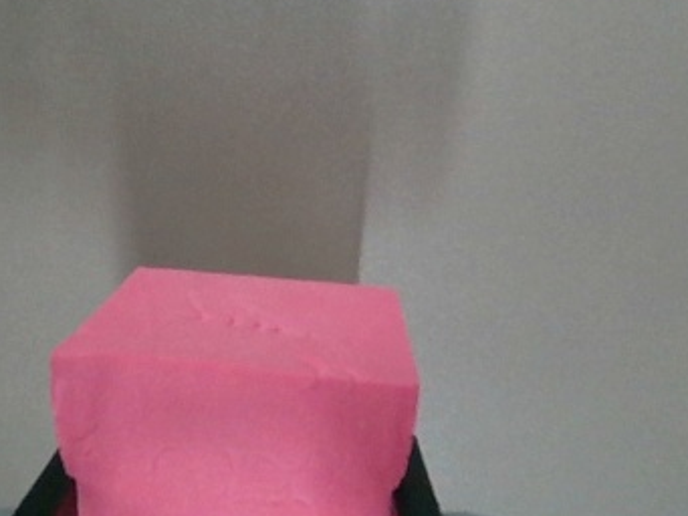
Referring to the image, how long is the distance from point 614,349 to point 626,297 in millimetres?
17

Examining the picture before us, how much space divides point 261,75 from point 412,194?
55mm

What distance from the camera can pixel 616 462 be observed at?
0.253 metres

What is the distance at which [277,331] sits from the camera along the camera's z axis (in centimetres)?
14.6

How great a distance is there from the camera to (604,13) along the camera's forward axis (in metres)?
0.220

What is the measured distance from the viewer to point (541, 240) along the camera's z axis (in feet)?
0.768

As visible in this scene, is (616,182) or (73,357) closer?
(73,357)

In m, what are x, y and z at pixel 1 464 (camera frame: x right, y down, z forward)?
(-0.106, 0.064, 0.238)

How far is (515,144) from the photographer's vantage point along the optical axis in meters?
0.227

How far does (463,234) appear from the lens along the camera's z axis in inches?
9.13

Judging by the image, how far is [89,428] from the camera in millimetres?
129

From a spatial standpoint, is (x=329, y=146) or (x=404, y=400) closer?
(x=404, y=400)

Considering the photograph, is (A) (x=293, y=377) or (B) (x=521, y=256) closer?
(A) (x=293, y=377)

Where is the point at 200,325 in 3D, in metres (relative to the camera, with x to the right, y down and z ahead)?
(-0.027, 0.012, 0.145)

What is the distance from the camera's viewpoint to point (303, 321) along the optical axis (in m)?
0.153

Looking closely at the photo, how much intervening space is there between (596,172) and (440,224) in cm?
4.7

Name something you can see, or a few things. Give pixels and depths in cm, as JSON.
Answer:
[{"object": "red block", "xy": [237, 500], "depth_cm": 13.2}]

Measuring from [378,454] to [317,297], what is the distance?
0.049 meters
